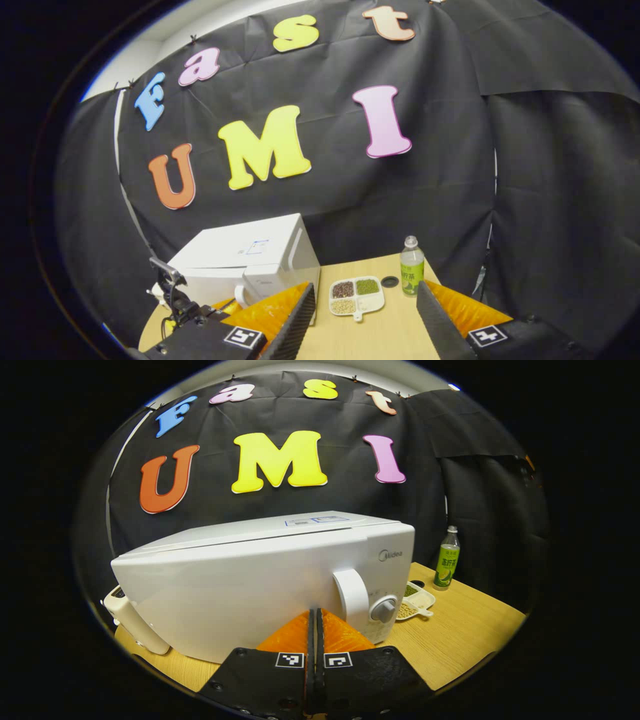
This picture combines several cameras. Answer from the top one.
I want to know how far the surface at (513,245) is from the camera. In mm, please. About 531 millimeters.
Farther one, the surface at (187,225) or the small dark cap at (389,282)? The surface at (187,225) is deeper.
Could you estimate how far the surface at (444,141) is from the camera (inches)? The depth is 26.0 inches.
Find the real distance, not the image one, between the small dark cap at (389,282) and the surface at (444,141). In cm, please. About 60.0 centimeters, straight-line.
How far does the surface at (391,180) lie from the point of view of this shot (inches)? Close to 28.2 inches.
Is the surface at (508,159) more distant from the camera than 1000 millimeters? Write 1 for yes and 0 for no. 0
